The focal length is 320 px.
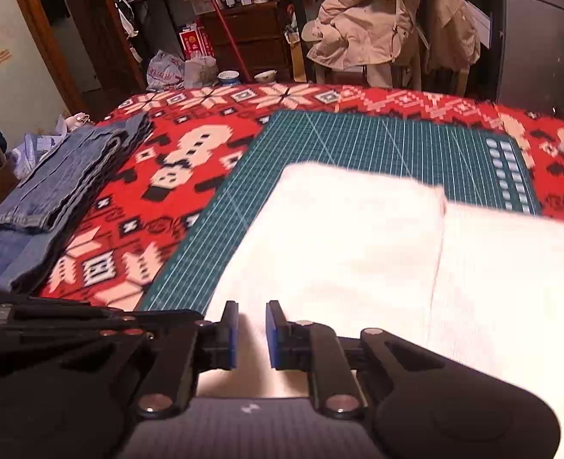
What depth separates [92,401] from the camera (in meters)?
0.05

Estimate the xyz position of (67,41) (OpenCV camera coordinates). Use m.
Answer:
(-1.956, -1.800, 2.104)

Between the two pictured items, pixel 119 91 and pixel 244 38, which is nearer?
pixel 244 38

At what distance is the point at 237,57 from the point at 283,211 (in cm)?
172.5

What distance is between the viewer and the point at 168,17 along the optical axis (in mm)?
1922

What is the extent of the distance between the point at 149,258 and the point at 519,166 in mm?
372

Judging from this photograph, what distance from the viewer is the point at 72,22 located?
6.580 feet

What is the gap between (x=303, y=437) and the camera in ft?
0.16

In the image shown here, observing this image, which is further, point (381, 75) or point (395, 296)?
point (381, 75)

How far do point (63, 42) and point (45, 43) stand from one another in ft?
4.56

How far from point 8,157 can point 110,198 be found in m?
1.34

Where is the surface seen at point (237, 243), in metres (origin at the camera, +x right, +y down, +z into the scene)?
(-0.035, 0.011, 0.247)

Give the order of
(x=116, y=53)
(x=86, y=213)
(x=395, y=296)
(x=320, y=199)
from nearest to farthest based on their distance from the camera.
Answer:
1. (x=395, y=296)
2. (x=320, y=199)
3. (x=86, y=213)
4. (x=116, y=53)

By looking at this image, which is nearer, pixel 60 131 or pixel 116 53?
pixel 60 131

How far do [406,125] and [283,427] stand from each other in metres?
0.35

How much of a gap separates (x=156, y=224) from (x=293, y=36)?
156.8cm

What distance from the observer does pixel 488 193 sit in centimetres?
24.3

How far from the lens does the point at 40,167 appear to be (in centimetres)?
36.0

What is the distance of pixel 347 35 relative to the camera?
0.81 meters

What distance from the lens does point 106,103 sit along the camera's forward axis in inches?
83.99

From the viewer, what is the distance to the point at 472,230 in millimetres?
199

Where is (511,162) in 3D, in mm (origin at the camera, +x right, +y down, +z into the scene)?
(242, -69, 266)

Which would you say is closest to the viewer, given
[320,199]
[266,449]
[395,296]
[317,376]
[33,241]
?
[266,449]
